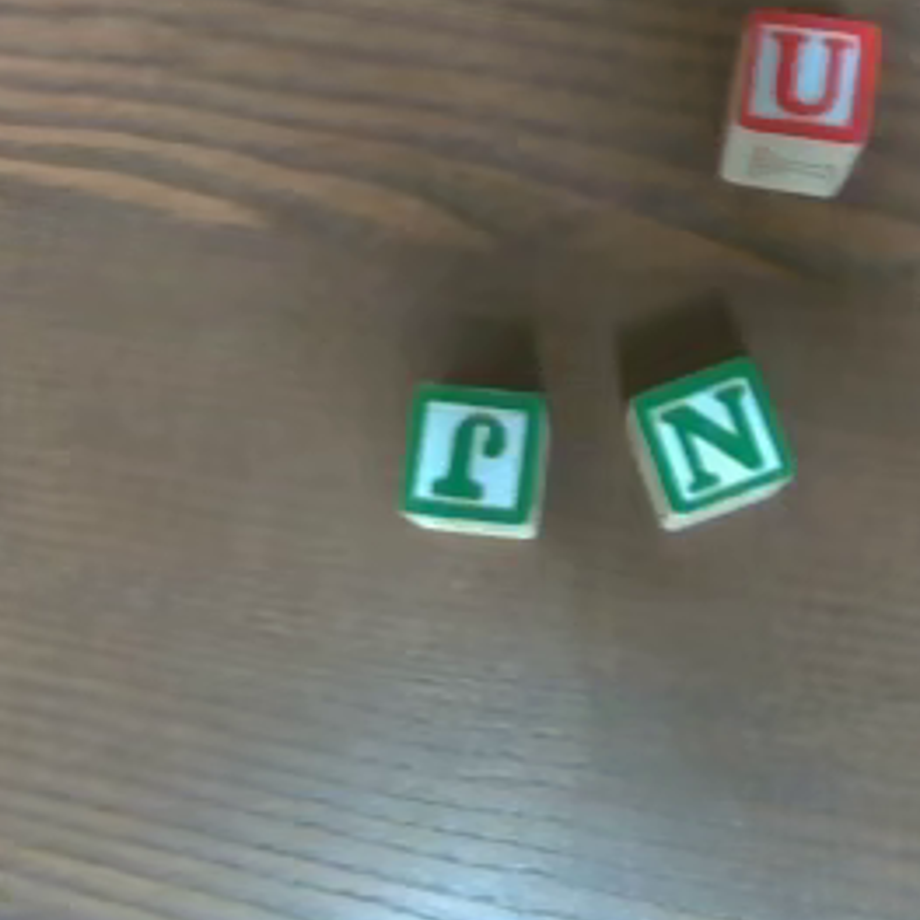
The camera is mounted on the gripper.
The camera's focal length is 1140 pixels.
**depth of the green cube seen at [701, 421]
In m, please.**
0.252 m.

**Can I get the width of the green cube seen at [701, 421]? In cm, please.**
3.1 cm.

